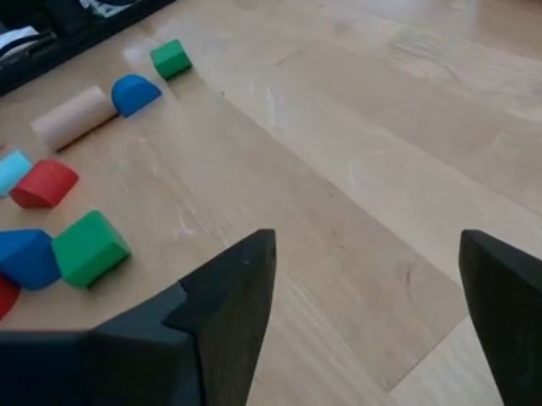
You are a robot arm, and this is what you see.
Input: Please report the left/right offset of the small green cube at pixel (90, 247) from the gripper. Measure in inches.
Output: left: 5.3 in
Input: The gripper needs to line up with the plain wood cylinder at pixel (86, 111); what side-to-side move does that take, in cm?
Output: left: 21.1 cm
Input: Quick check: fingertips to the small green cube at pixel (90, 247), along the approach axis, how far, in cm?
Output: 9.8 cm
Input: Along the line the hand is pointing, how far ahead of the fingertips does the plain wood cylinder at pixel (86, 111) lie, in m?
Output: 0.252 m
